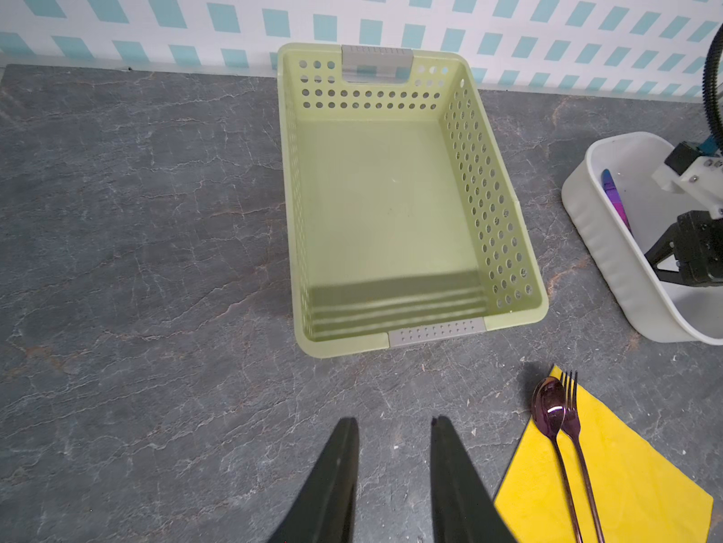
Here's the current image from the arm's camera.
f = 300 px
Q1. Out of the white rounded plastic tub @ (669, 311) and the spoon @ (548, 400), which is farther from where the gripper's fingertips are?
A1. the white rounded plastic tub

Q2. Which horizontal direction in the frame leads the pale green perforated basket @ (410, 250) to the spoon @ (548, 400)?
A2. right

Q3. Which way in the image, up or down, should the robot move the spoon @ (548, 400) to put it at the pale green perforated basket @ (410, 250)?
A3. up

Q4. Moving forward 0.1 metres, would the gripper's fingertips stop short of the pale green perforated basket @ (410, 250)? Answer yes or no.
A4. yes

